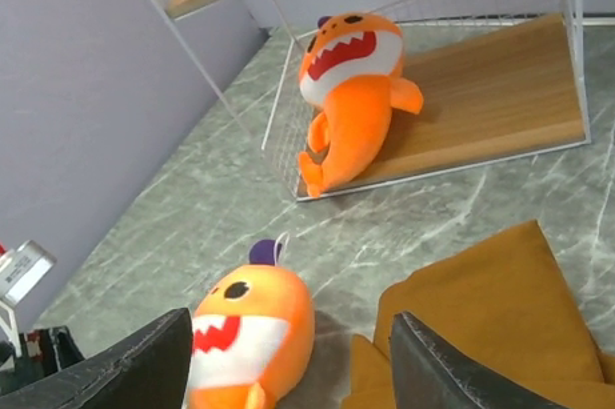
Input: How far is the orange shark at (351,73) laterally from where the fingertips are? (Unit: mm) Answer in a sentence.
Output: Taken left-right from the claw, the orange shark at (351,73) is located 48mm right.
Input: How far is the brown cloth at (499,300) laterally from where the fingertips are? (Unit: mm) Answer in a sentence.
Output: Taken left-right from the claw, the brown cloth at (499,300) is located 131mm right.
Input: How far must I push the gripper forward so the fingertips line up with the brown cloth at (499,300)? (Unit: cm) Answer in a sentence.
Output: Ignoring sideways offset, the brown cloth at (499,300) is ahead of the fingertips along the gripper's axis by 11.8cm.
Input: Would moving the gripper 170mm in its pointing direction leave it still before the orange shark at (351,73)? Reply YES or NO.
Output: YES
